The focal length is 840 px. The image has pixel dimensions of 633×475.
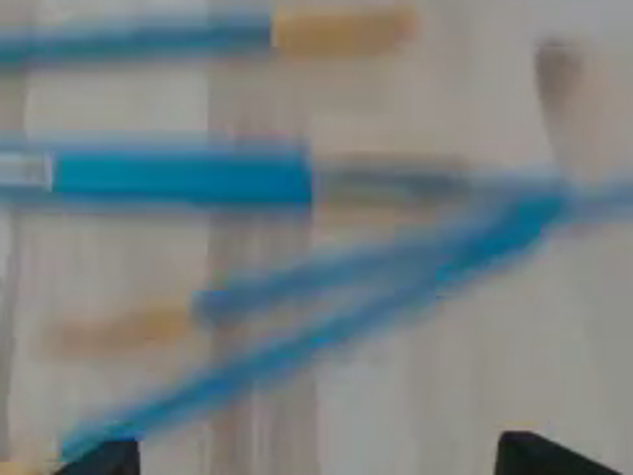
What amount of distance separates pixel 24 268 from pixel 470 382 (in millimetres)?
107

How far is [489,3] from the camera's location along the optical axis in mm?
261

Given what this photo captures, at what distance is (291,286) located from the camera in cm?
20.0

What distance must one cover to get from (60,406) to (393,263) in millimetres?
86

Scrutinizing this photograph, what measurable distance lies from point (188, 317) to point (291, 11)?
0.101 meters

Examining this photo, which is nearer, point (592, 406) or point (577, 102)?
point (592, 406)

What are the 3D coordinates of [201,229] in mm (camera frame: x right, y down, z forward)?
(-28, -2, 204)

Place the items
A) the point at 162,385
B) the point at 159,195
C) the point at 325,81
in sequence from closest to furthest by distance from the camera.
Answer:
the point at 162,385
the point at 159,195
the point at 325,81

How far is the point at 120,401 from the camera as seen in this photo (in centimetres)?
17.8

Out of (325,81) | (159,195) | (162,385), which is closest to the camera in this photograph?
(162,385)

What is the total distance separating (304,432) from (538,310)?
6.7cm

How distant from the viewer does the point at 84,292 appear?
0.190 m

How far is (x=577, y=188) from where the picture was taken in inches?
9.07

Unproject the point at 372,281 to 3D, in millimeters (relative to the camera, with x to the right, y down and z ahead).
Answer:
(13, 11, 204)

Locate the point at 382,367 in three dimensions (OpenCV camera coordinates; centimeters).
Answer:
(1.5, 3.0, 19.3)

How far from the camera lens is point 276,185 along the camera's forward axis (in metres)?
0.213

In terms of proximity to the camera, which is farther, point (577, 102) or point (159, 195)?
point (577, 102)

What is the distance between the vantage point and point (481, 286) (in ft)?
0.688

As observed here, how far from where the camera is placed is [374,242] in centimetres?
21.0

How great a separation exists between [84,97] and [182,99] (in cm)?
2.6

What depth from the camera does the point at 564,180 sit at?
0.231m

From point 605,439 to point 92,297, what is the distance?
0.122m
